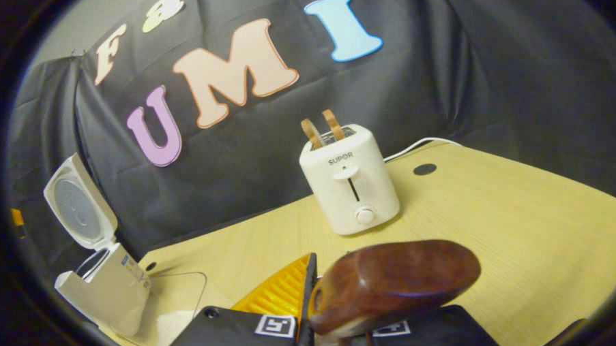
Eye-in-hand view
depth to the toaster near <350, 186>	30 centimetres
depth to the spot at <303, 127>	39 centimetres
depth to the spot at <404, 178>	44 centimetres
depth to the spot at <438, 92>	54 centimetres
depth to the spot at <495, 231>	19 centimetres
depth to the spot at <371, 45>	54 centimetres
straight-line distance the spot at <177, 201> to the toaster near <350, 186>	73 centimetres
the spot at <177, 201> z-depth	74 centimetres
